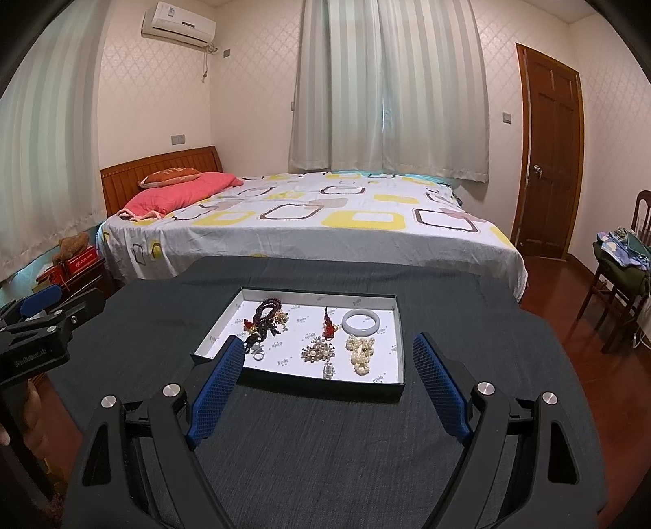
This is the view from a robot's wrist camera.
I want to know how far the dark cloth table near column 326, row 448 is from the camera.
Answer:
24.8 cm.
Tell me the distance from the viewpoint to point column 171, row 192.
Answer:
124.2 cm.
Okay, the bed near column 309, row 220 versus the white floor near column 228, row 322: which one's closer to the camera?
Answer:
The white floor.
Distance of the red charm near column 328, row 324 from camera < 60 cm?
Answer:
Yes.
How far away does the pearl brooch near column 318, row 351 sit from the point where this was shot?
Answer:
39.4 cm.
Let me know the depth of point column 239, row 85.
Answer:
177.8 cm.
